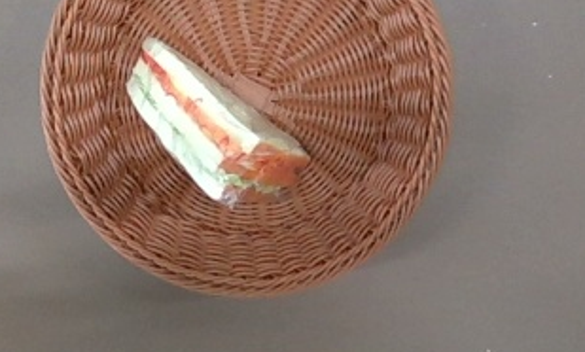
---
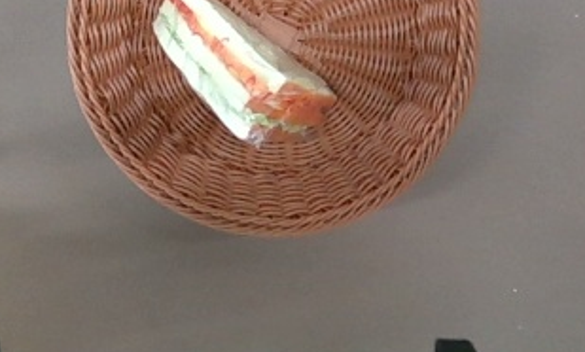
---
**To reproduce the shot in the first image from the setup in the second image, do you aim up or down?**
up

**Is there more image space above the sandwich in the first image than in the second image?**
yes

